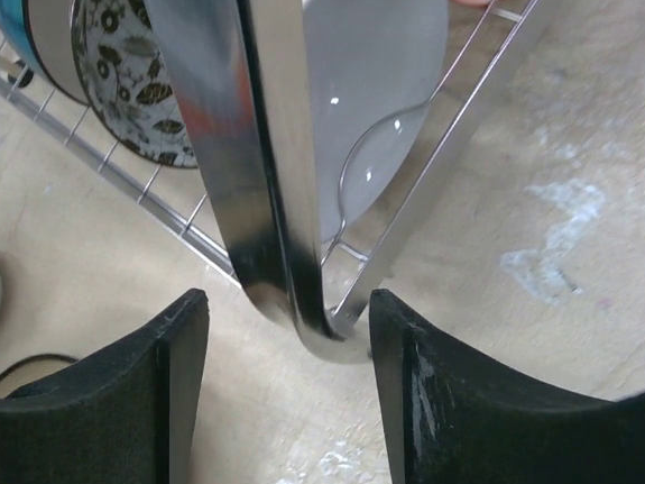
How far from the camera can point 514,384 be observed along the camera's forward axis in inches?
3.09

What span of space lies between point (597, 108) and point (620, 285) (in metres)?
0.09

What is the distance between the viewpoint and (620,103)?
23.7cm

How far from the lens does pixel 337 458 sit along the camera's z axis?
0.812ft

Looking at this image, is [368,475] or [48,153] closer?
[368,475]

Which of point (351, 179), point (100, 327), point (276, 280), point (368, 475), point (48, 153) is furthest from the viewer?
point (48, 153)

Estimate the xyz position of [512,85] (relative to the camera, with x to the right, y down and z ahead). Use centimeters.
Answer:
(9.7, -8.0, 25.6)

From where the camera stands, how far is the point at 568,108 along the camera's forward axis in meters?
0.24

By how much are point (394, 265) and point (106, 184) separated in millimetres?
216

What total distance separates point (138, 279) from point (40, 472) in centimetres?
27.6

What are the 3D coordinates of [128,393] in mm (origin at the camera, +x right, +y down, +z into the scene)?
(-30, 23, 73)

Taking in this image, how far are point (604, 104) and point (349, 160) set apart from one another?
0.423 feet

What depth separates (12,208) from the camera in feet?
1.22

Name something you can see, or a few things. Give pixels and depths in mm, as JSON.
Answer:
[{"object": "steel corner post", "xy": [258, 139], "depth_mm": 94}, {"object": "black-and-white leaf-print bowl", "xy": [123, 73], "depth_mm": 211}, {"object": "glossy white bowl", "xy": [370, 94], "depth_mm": 201}]

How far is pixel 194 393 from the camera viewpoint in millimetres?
122

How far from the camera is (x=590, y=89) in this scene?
243 mm

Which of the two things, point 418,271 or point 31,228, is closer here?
point 418,271

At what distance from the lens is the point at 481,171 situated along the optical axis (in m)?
0.25
